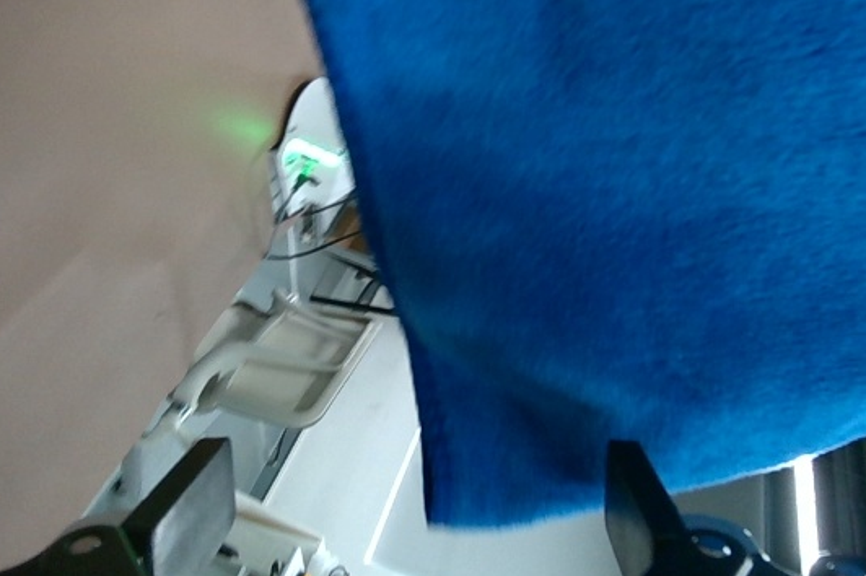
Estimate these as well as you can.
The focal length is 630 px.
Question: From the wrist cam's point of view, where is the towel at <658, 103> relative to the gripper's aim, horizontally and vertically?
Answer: right: 5.0 cm; up: 9.2 cm

